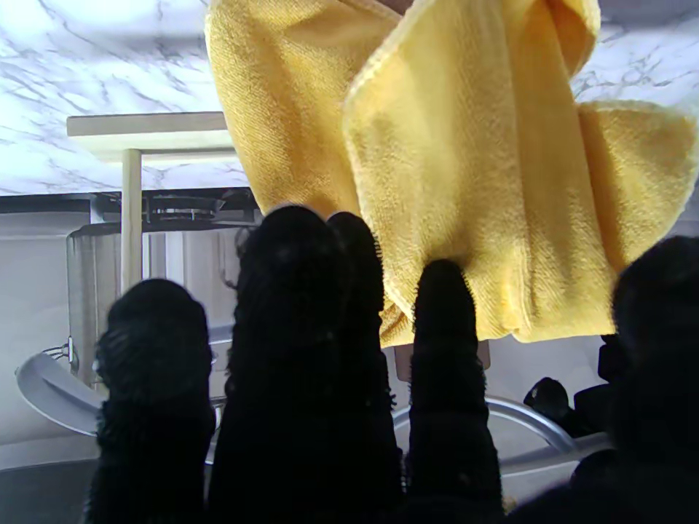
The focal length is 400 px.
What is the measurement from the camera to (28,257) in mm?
495

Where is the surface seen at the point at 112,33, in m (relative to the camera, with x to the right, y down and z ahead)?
(-0.129, -0.124, 0.216)

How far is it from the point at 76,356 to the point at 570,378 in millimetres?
721

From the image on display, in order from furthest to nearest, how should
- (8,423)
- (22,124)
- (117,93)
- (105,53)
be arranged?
(8,423) → (22,124) → (117,93) → (105,53)

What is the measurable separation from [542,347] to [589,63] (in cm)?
45.9

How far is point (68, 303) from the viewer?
508mm

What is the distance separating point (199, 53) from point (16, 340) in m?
0.455

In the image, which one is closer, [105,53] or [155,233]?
[105,53]

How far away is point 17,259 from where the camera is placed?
0.490 m

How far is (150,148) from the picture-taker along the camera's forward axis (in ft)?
1.125

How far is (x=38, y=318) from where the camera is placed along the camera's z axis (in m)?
0.494

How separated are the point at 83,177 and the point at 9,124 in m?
0.146

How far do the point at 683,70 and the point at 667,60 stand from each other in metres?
0.034

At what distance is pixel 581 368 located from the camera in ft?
2.105

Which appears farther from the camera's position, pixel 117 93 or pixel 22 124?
pixel 22 124

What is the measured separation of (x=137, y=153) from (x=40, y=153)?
10.5cm

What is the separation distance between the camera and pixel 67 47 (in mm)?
225

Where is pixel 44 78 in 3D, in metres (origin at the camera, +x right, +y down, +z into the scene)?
(-0.194, -0.117, 0.253)

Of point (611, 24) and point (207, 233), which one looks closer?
point (611, 24)

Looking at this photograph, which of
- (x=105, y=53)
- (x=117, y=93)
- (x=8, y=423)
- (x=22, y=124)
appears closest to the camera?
(x=105, y=53)

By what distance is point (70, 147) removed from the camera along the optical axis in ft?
1.182

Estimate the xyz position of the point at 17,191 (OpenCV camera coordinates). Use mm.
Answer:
(-393, -83, 469)

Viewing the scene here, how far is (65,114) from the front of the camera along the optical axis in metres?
0.299
